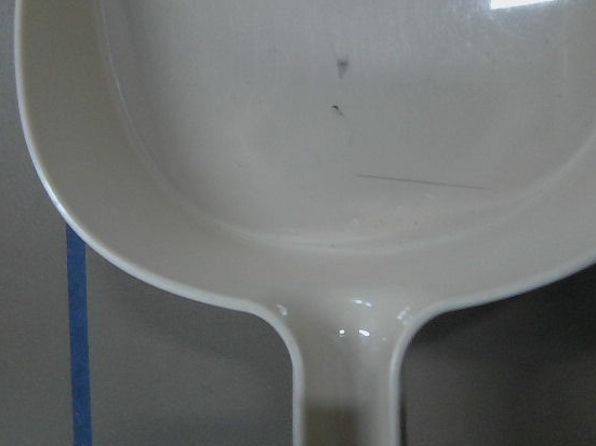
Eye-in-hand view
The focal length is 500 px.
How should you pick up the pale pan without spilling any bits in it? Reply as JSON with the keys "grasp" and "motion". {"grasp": "close on the handle", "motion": "lift slowly and keep it level"}
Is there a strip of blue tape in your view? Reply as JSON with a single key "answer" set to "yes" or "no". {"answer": "yes"}
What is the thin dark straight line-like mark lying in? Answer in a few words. In the pale pan
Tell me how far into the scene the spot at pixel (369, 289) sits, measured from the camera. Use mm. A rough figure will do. 157 mm.
